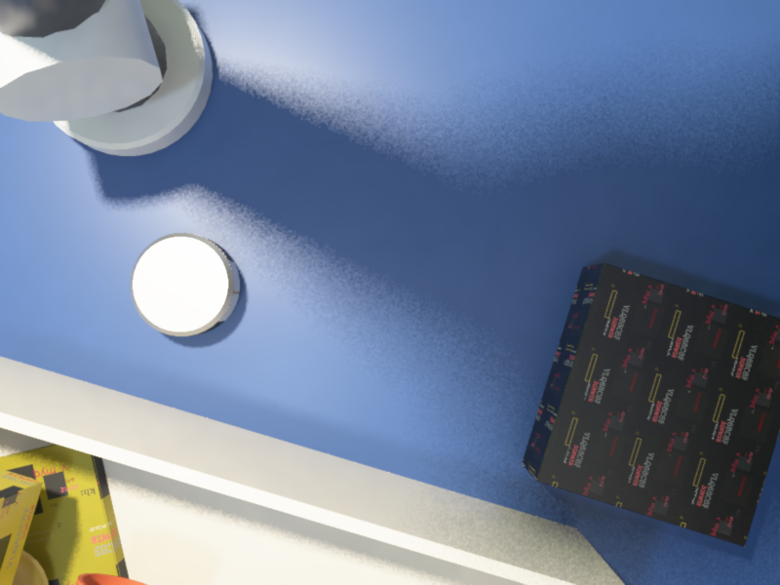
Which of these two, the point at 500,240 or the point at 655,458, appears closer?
the point at 655,458

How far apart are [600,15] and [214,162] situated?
0.356 metres

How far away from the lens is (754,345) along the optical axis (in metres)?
0.594

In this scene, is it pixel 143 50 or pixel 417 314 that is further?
pixel 417 314

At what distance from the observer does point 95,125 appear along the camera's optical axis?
2.075ft

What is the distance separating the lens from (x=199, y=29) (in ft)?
2.120

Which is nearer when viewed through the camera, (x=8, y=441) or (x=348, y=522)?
(x=348, y=522)

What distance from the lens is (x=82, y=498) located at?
2.095 feet

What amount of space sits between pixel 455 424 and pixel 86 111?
38.2cm

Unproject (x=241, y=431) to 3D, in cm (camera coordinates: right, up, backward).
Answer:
(-12.5, -11.7, -64.9)

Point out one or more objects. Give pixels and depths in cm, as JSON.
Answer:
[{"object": "box", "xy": [661, 403], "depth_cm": 59.3}]

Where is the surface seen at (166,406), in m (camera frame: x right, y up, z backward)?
(-0.191, -0.097, -0.661)

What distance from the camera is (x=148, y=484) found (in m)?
0.658

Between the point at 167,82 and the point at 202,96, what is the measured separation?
30 mm

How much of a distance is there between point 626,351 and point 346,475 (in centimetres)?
23.6

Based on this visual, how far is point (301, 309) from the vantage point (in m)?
0.664

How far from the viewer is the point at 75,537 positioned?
2.093 ft

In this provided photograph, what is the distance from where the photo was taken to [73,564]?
637 mm
